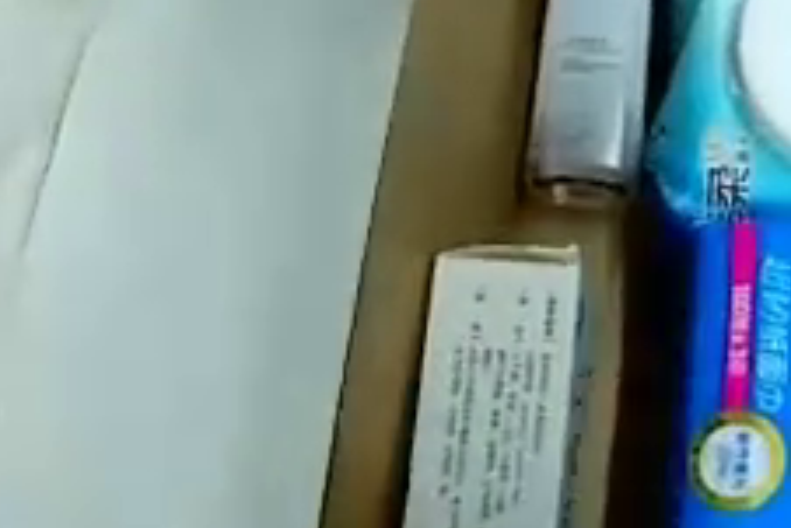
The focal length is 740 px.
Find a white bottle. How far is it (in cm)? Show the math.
Position in the image: (589, 106)
Opposite edges: (548, 21), (649, 28)
Size in pixels = √((649 − 548)² + (28 − 21)²) = 101 px
Actual size ≈ 2.7 cm
Depth = focal length × actual size / size in pixels = 740 × 2.7 / 101 = 19.8 cm
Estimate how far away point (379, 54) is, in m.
0.245
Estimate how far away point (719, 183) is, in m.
0.148
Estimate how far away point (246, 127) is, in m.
0.249
